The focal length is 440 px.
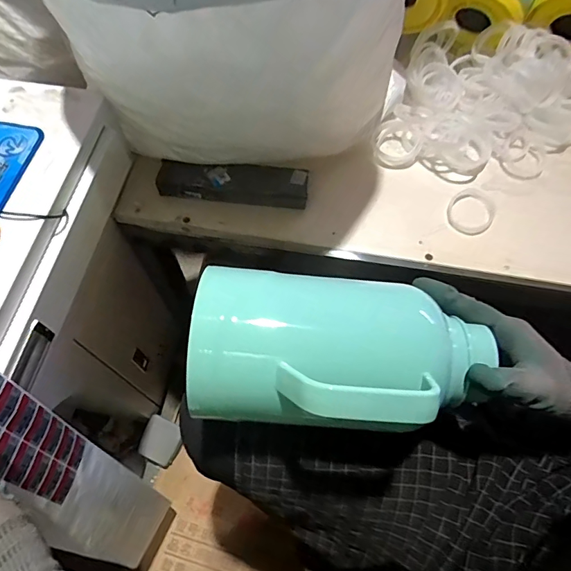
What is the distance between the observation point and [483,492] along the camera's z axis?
1.403 feet

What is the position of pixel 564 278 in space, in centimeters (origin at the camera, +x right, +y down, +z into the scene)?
(35.1, -0.9, 56.9)

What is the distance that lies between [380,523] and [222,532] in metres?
0.471

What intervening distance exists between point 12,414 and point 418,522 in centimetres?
39.0

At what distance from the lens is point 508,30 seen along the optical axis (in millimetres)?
693

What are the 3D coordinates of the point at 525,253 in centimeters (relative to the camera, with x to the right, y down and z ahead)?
(31.2, -4.2, 58.6)

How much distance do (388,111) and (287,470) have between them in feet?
1.736

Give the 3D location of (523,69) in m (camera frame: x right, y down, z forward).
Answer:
(0.355, -0.323, 0.670)

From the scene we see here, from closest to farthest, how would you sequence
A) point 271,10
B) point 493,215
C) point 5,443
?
point 271,10
point 5,443
point 493,215

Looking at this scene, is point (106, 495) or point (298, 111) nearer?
point (298, 111)

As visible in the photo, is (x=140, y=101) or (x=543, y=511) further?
(x=140, y=101)

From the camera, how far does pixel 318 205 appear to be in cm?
58.2

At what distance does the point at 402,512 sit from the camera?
43.0cm

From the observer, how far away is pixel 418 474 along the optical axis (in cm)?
43.2

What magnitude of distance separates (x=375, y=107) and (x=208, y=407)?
1.519 feet

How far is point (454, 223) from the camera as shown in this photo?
60.1cm

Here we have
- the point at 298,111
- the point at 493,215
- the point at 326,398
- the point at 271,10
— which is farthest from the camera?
the point at 493,215

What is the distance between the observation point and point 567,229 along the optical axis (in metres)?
0.611

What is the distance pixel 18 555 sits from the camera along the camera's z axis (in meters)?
0.286

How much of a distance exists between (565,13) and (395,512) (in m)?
0.809

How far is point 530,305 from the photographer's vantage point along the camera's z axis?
0.643m

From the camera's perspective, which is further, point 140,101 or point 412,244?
point 412,244

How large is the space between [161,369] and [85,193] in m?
0.463
